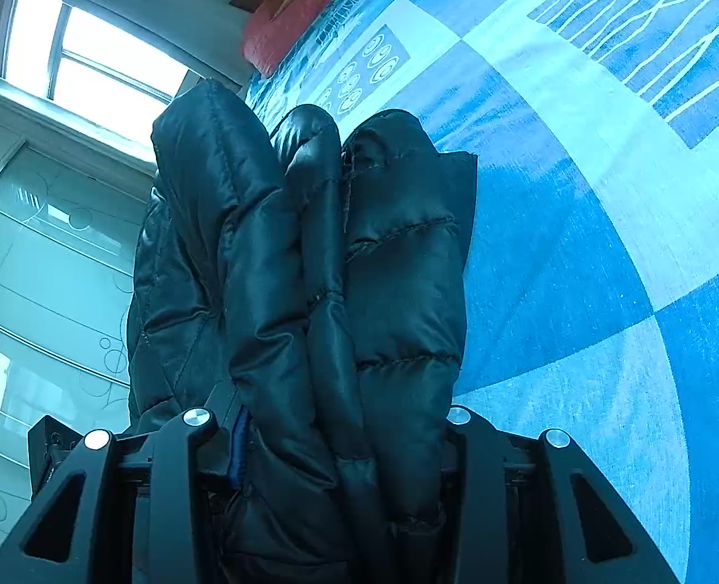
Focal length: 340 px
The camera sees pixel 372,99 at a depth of two hundred sixty-two millimetres.
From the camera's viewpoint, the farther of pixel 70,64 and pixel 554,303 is pixel 70,64.
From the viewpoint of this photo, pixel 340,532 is seventy-three millimetres away.
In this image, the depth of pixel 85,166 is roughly one thousand seven hundred seventy-three millimetres.
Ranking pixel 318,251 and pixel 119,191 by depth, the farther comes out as pixel 119,191.
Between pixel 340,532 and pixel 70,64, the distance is two thousand seven hundred sixteen millimetres.
